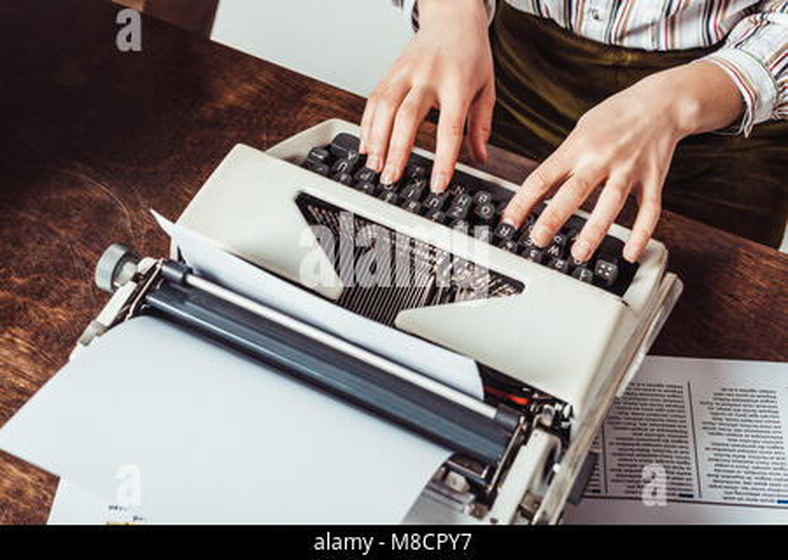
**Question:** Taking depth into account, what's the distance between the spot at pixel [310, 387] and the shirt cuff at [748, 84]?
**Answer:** 437 millimetres

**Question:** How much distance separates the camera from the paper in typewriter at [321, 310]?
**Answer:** 641 millimetres

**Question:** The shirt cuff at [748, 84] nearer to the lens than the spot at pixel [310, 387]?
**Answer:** no

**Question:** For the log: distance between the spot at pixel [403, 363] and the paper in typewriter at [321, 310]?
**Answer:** 56 millimetres

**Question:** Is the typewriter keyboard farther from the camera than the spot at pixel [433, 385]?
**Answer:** yes

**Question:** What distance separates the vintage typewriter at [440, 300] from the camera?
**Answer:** 718 millimetres

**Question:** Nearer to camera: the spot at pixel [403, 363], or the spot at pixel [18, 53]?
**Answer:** the spot at pixel [403, 363]

